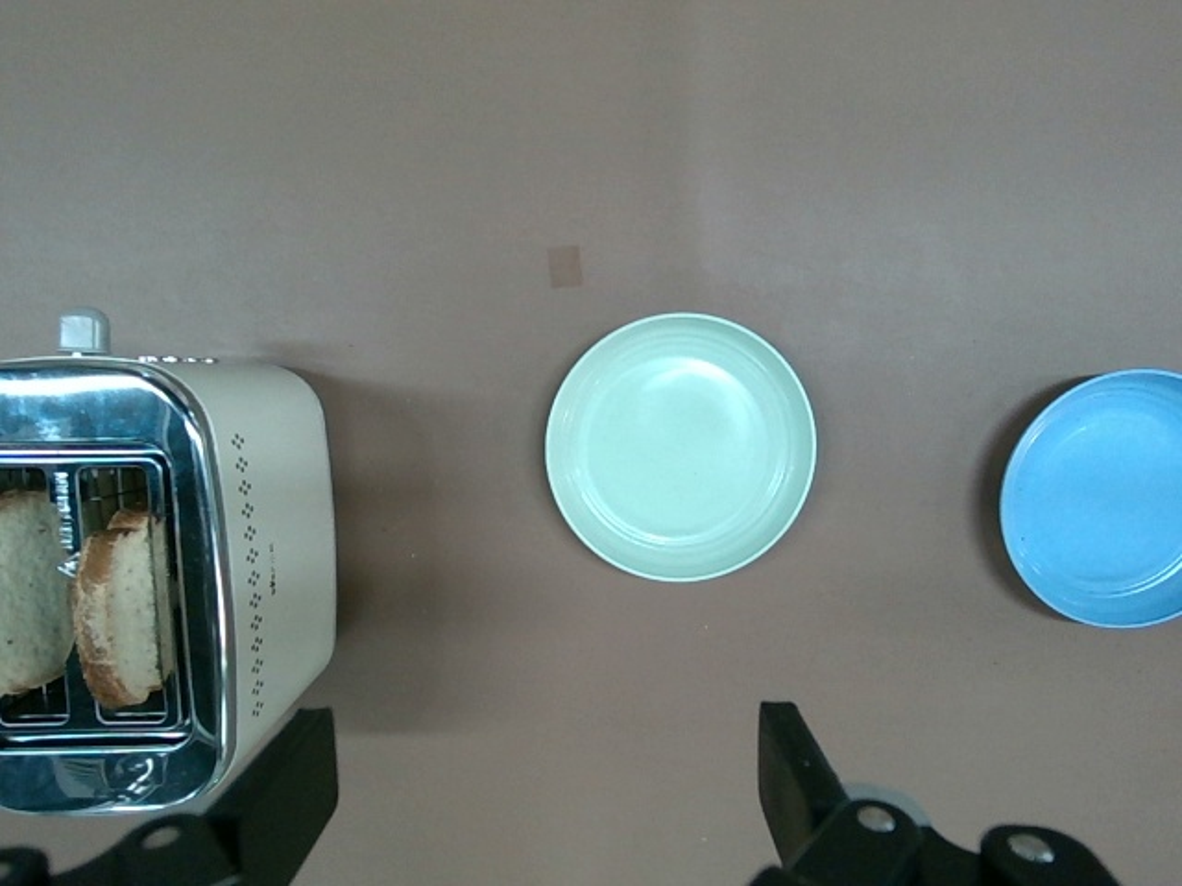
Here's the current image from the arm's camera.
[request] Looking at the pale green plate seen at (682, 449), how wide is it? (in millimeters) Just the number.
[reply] 200
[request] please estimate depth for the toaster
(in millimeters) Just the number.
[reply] 415
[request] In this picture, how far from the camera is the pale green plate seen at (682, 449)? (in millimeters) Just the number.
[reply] 541
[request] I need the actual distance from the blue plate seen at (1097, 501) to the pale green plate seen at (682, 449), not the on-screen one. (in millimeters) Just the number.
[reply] 323
